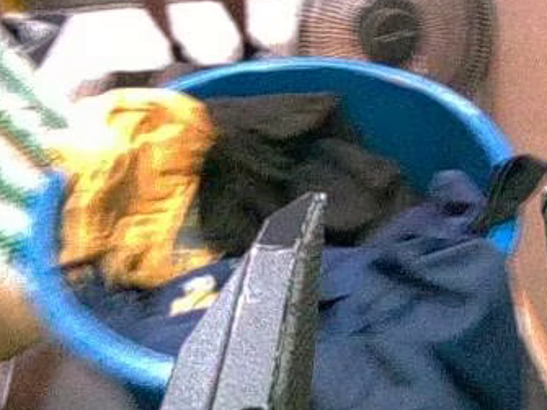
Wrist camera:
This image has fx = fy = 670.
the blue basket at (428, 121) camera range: 50.4 cm
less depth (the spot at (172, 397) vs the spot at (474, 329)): the spot at (172, 397)
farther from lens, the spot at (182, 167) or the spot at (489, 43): the spot at (489, 43)
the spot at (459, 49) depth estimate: 101.9 cm
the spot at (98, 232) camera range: 46.9 cm
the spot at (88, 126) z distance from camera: 47.8 cm
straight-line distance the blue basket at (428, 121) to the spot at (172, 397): 45.5 cm
